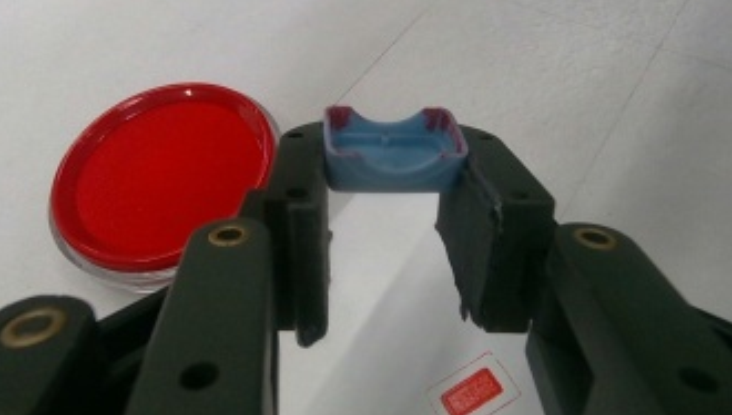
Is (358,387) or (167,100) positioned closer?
(358,387)

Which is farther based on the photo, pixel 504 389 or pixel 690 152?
pixel 690 152

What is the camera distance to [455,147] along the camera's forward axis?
3.30 inches

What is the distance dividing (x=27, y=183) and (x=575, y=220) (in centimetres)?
19.7

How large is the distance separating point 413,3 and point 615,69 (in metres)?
0.090

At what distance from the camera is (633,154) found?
165mm

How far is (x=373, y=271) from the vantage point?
0.148 metres

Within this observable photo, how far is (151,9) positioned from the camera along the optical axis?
0.233 metres

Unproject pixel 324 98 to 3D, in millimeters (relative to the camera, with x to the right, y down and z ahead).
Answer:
(-16, -43, 191)

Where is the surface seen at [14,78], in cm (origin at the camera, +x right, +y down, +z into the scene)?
(-16.1, -5.9, 21.4)

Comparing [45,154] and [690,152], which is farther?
[45,154]

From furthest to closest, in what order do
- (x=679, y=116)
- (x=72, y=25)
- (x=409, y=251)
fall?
(x=72, y=25) → (x=679, y=116) → (x=409, y=251)

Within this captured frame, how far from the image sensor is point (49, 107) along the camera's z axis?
20.1 cm

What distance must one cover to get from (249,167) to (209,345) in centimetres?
11.2

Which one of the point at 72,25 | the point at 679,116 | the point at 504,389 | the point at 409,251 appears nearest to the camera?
the point at 504,389

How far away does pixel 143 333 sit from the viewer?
0.218 ft

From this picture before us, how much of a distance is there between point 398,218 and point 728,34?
155 millimetres

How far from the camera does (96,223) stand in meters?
0.150

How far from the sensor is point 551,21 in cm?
20.6

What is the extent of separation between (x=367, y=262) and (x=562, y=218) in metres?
0.063

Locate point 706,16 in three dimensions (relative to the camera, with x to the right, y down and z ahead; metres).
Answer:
(0.139, -0.078, 0.200)

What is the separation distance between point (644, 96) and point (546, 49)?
4.1cm

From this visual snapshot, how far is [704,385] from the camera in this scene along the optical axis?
49mm
